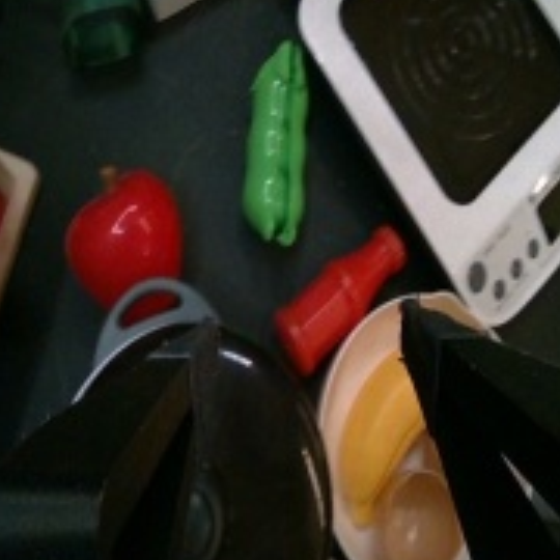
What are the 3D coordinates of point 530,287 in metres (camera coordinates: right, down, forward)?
(0.143, 0.003, 0.276)

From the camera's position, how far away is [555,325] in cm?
29.5

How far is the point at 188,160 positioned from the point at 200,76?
3.9 centimetres

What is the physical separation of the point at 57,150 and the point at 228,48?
0.345 feet

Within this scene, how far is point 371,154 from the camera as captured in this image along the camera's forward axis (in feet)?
0.851

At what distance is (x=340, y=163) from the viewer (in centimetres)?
28.5

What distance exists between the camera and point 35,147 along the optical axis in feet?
0.859

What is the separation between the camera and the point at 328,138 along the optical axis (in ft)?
0.936

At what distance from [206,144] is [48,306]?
10.6 cm

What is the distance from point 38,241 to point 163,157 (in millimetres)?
73

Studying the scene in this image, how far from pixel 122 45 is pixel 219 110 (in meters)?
0.059

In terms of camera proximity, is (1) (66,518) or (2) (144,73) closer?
(1) (66,518)

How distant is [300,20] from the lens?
26.2cm

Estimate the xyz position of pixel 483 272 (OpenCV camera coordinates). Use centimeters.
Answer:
(11.0, -0.3, 26.2)

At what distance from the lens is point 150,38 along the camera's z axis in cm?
27.7

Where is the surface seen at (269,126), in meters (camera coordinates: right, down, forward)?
(-0.006, -0.061, 0.258)

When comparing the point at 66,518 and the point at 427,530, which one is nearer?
the point at 66,518

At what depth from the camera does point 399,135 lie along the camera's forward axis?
0.258m

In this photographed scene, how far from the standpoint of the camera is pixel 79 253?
222 mm

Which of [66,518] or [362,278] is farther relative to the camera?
[362,278]

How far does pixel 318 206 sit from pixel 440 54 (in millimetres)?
94
